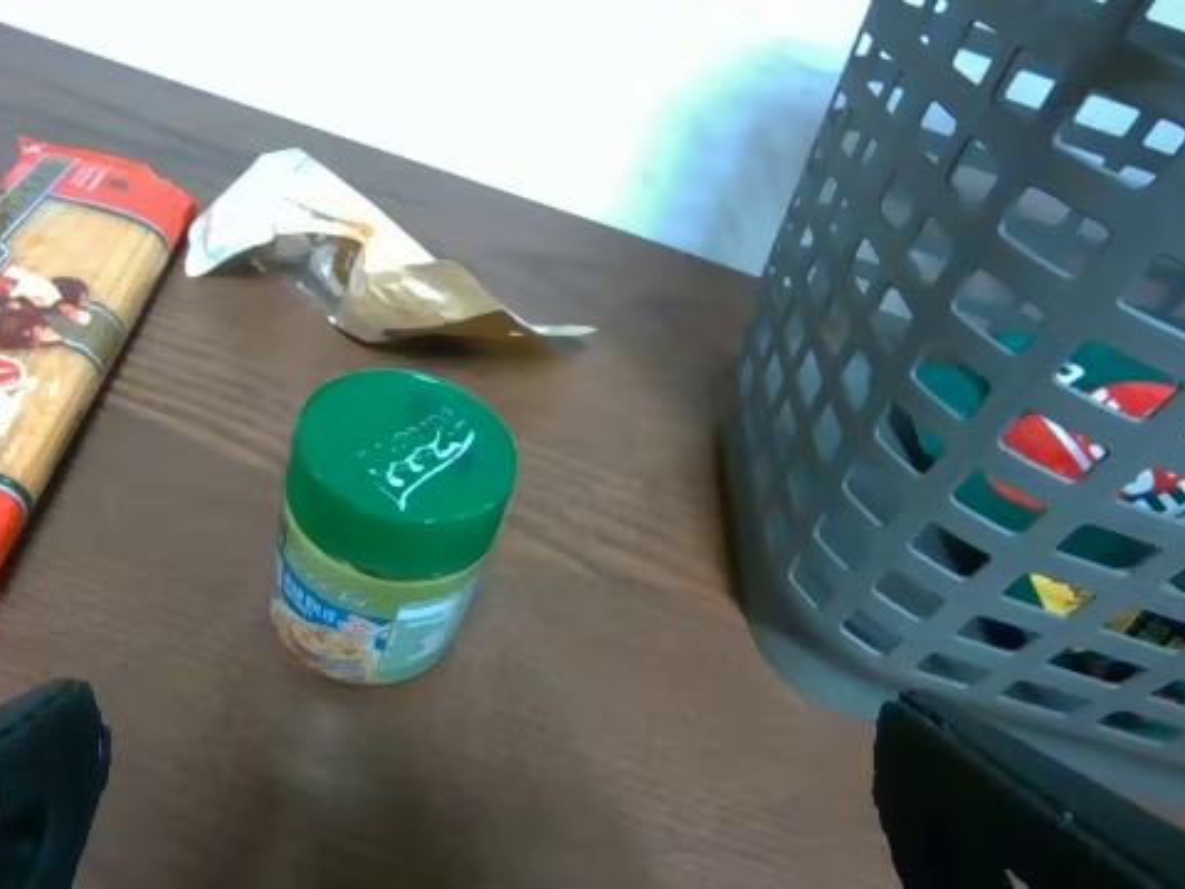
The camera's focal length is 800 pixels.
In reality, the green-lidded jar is 6 centimeters wide.
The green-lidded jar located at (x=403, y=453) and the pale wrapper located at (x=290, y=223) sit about 23 centimeters from each other.
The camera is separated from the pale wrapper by 41 centimeters.
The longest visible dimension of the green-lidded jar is 10 centimeters.
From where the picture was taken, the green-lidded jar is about 23 centimeters away.
